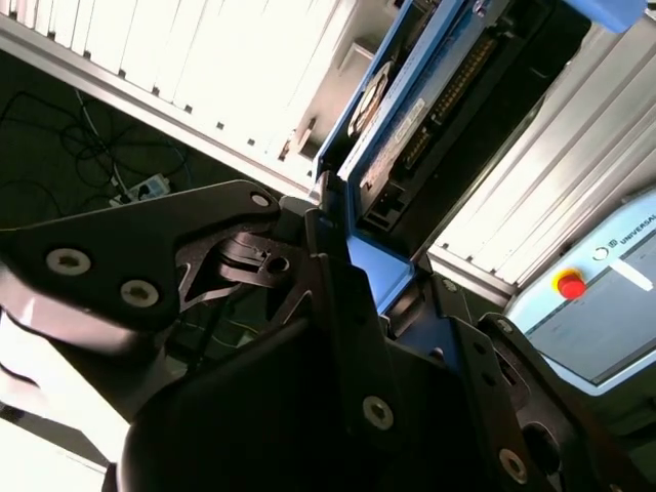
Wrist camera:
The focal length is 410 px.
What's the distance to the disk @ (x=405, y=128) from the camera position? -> Roughly 13cm.
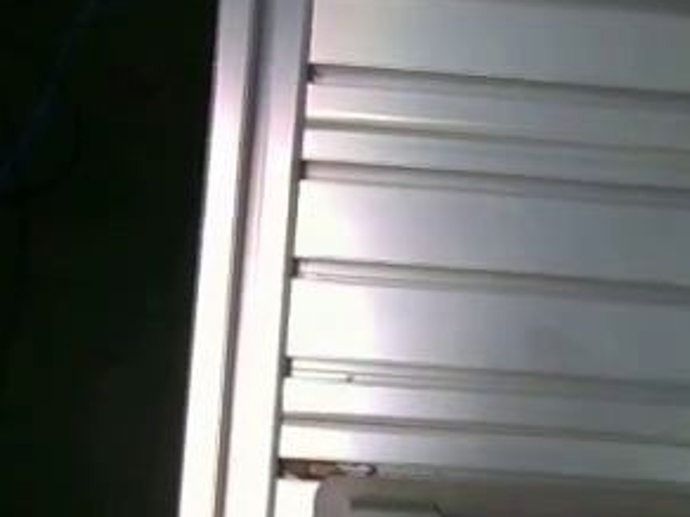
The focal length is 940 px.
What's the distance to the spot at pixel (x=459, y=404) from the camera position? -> Roughly 36cm.
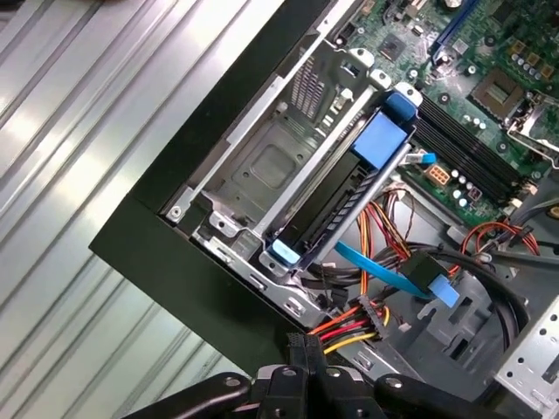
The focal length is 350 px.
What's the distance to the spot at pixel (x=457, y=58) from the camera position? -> Roughly 34cm.
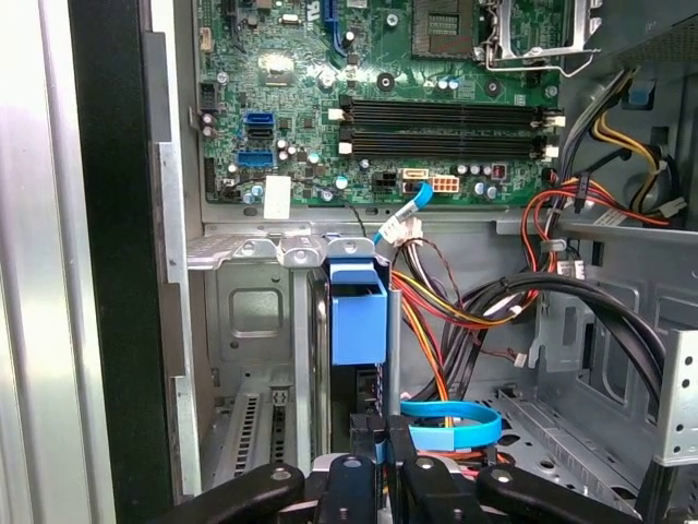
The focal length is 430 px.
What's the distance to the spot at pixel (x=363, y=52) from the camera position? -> Roughly 28cm.
